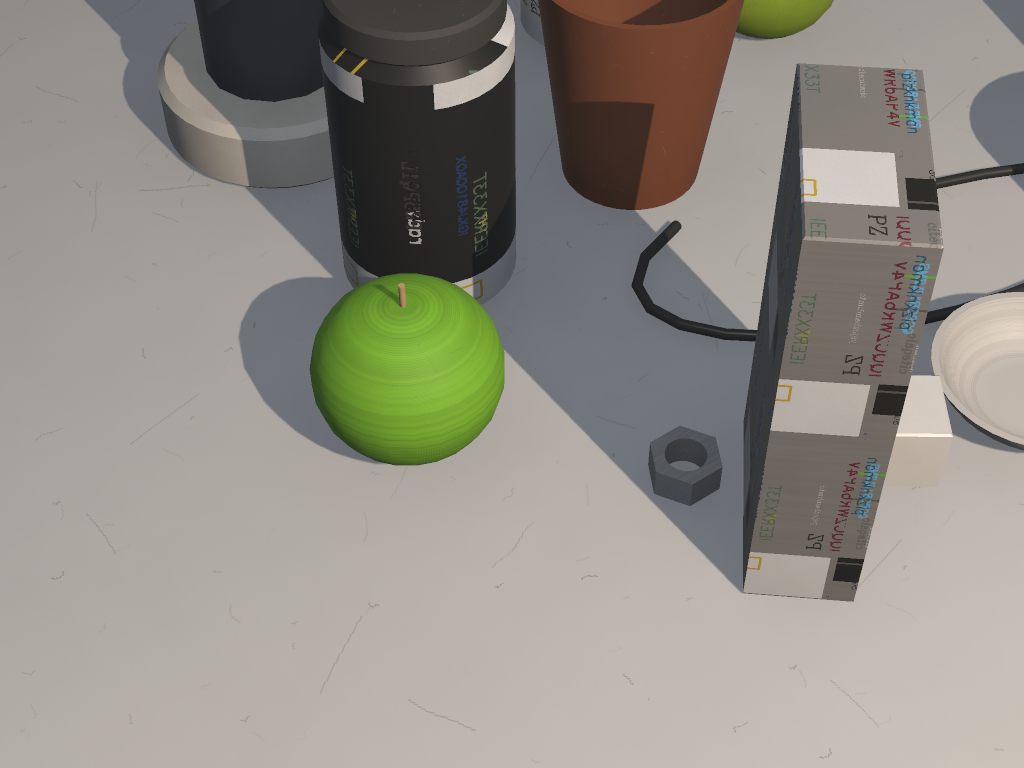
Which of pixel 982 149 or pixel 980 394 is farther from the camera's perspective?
pixel 982 149

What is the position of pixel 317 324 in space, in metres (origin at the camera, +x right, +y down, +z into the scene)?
(-0.083, -0.025, 0.694)

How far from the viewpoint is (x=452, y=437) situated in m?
0.609

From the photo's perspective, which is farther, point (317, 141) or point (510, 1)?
point (510, 1)

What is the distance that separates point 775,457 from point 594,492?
0.354ft

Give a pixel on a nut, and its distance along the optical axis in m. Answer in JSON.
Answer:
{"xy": [689, 451], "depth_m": 0.637}

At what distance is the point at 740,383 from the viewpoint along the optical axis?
2.197ft

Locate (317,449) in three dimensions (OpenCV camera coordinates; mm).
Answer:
(-77, 26, 647)

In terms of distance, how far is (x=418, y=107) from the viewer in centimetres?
60.6

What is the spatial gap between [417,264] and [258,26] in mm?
137

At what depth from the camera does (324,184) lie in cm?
75.6

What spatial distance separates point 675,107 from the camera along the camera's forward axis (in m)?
0.693

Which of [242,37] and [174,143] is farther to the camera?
[174,143]

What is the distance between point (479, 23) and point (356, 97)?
0.055m

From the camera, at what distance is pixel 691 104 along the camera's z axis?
0.697 metres

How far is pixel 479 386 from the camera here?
0.605 metres

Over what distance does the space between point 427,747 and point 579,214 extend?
10.96 inches

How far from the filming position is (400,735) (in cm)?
56.0
